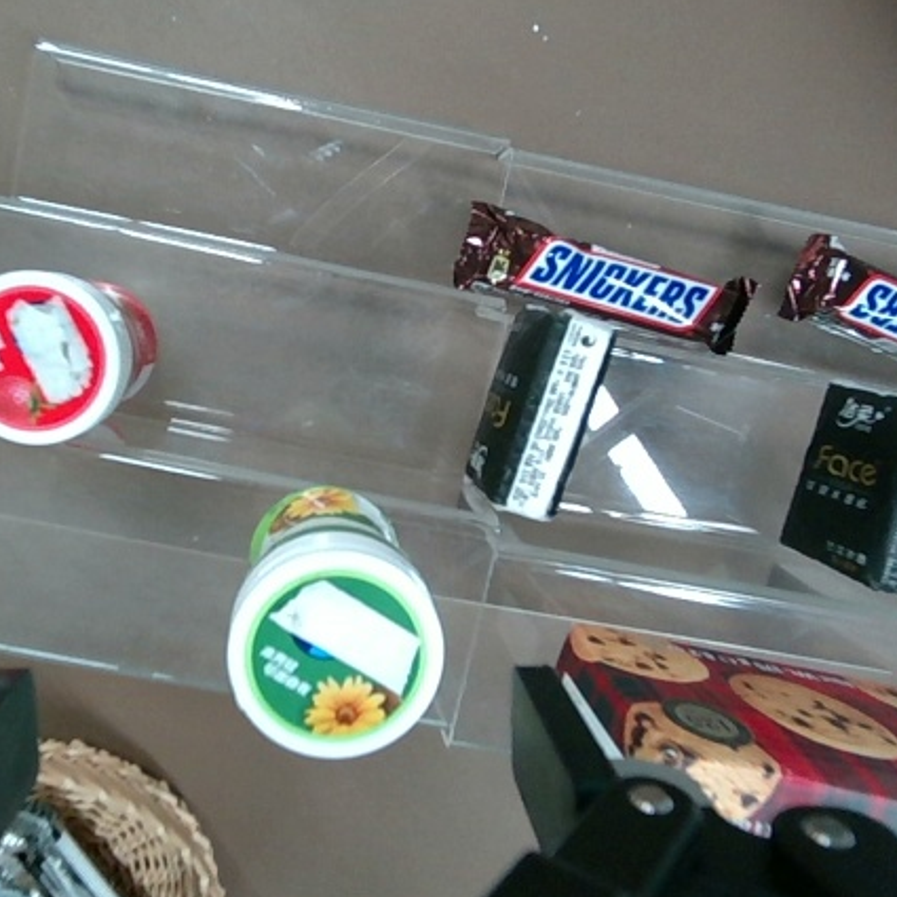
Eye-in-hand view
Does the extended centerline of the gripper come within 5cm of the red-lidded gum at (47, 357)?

No

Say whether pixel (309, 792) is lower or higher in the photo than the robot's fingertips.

Lower

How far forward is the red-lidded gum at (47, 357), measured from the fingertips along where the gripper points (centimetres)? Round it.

10cm

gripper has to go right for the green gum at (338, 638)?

Yes

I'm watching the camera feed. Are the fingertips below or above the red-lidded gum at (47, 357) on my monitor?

Below

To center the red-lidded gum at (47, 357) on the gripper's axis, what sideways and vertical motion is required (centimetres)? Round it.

Left 8cm / up 5cm

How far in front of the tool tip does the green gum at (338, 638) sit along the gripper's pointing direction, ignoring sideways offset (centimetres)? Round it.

5cm

